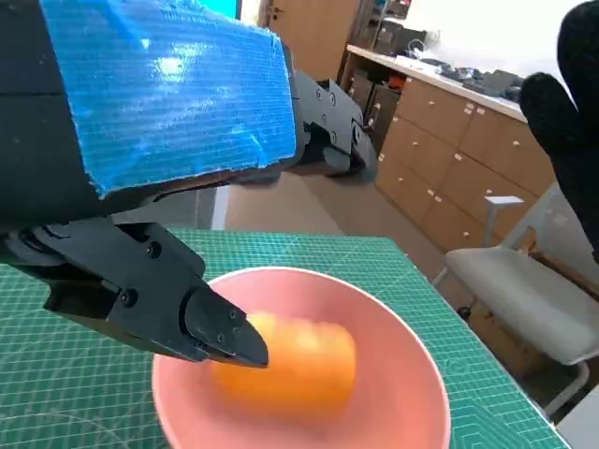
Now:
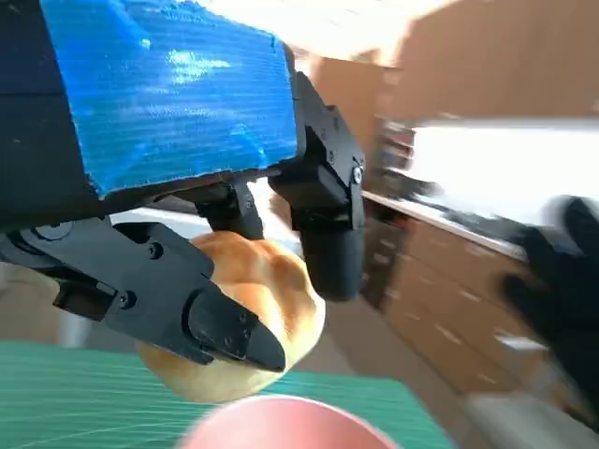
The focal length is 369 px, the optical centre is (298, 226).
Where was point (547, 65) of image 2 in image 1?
out of view
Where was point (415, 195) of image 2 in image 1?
[410, 48]
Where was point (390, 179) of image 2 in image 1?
[385, 31]
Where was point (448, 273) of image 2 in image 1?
[438, 134]
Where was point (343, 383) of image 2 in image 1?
[333, 242]
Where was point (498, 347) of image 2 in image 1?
[479, 204]
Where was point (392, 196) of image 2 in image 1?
[386, 52]
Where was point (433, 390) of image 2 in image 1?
[415, 245]
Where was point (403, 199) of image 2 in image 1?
[398, 55]
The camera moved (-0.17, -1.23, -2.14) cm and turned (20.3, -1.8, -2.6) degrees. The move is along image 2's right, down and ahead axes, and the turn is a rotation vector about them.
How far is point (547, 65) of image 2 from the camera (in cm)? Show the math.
Match in image 1: out of view, so can't triangulate
Depth by eye ≈ 190.8 cm
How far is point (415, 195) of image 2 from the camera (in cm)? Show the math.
Match in image 1: (410, 48)
Lens distortion: small
Without the rotation = (410, 48) rotated by (-20.3, 1.8, 2.6) degrees = (416, 195)
Disparity in x = 416 - 415 = 1 px, too small to triangulate
Depth by eye ≈ 309.1 cm
